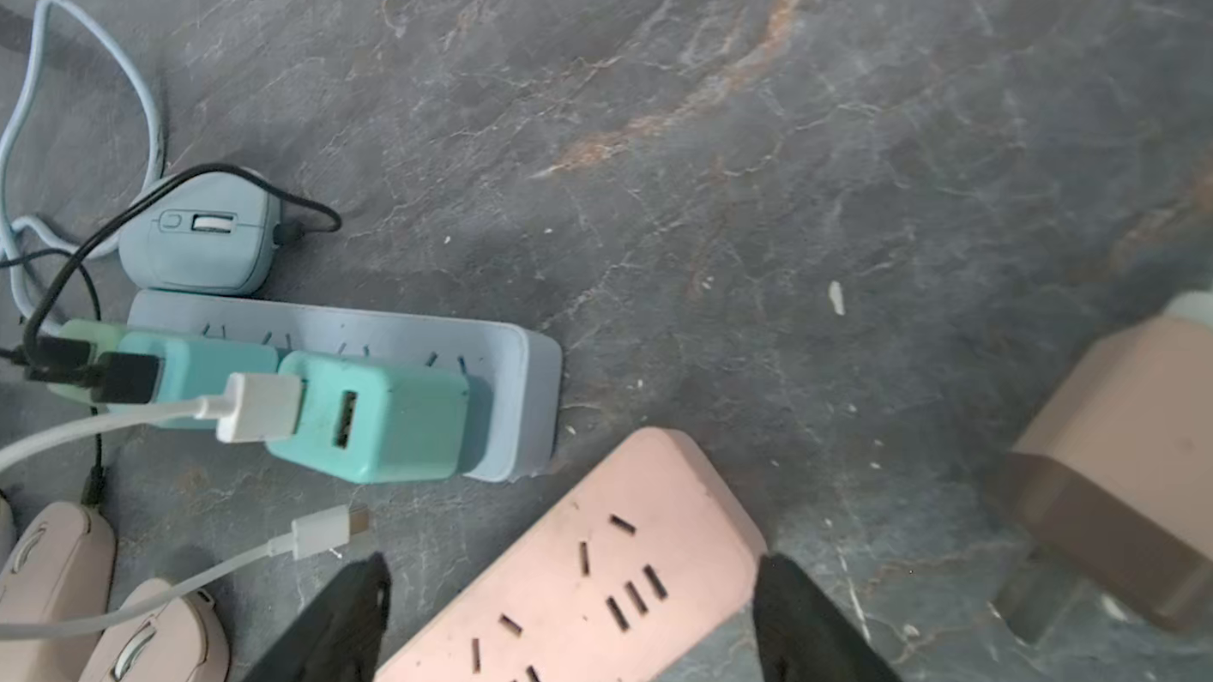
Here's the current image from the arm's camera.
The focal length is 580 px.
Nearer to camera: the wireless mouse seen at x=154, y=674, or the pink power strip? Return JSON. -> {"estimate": "pink power strip"}
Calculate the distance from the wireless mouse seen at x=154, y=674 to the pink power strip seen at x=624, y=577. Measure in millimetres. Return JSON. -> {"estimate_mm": 205}
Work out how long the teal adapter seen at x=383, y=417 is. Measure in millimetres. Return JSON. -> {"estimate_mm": 42}
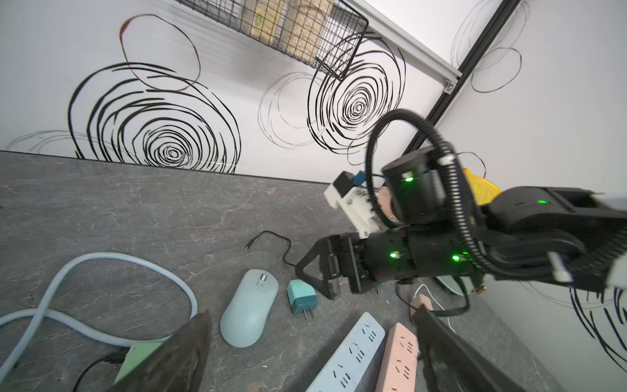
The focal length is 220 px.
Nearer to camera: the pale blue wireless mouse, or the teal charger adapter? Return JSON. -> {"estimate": "pale blue wireless mouse"}
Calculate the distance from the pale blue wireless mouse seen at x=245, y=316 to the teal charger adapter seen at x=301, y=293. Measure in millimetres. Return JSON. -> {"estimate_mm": 97}
